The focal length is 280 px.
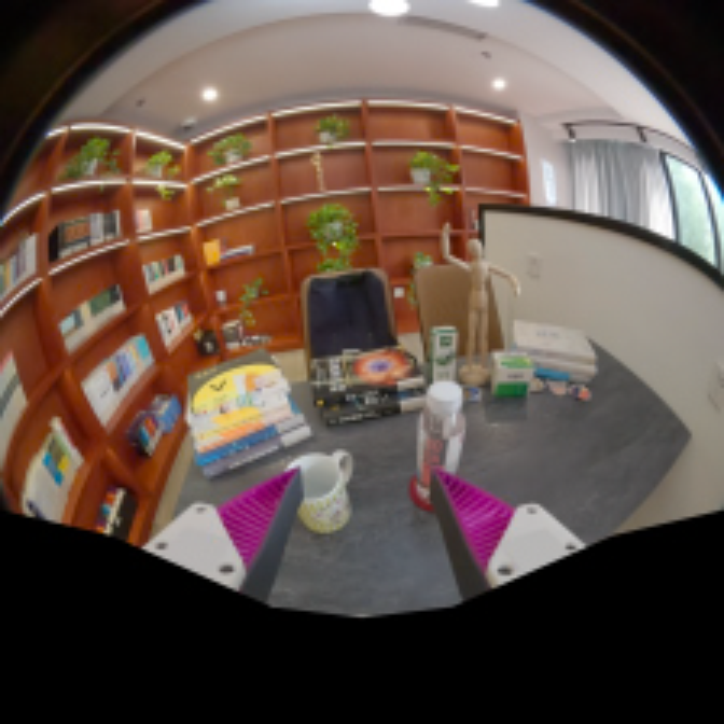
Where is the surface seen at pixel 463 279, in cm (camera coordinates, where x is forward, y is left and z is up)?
(118.1, -45.0, 36.4)

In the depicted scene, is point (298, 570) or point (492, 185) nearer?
point (298, 570)

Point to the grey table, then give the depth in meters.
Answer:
(583,454), 0.379 meters

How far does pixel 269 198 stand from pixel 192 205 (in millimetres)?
750

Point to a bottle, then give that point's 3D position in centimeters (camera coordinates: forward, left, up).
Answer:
[441,441], at (29.0, -8.4, -8.7)

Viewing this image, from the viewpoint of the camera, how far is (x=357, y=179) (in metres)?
2.152

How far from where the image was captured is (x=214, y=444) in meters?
0.460

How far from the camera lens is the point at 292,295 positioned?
8.304ft

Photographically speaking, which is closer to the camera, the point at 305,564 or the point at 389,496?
the point at 305,564

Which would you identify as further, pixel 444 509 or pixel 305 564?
pixel 305 564

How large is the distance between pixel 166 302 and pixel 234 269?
2.480 feet

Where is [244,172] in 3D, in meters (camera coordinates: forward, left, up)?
(1.955, 1.083, 1.696)

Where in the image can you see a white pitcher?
(324, 489)

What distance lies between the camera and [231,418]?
48.7 centimetres

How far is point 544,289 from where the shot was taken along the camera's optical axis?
0.967 metres

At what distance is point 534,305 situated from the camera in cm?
105.7

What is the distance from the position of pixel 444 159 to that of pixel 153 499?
3.496 m

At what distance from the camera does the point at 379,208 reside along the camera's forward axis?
7.546ft

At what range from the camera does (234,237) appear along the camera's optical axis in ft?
7.440

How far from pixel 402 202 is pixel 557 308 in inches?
75.22
